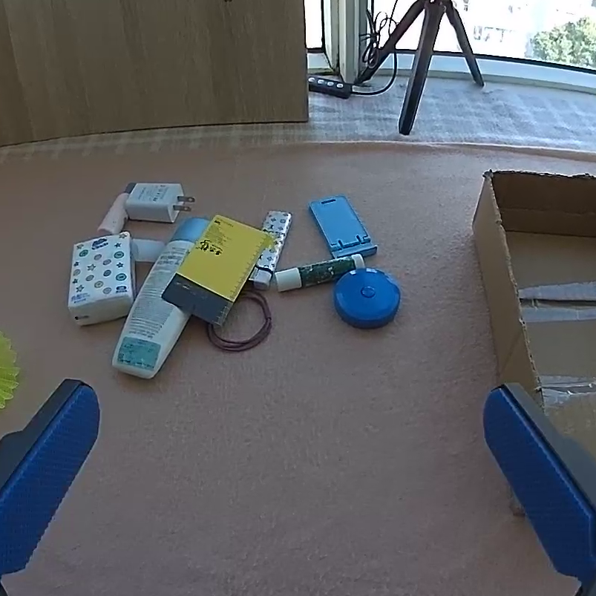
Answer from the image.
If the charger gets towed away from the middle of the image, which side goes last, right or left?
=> right
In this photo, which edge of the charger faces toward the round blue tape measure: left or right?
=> right
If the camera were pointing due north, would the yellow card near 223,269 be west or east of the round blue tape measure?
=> west
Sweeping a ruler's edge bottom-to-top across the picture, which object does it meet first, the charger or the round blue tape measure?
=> the round blue tape measure
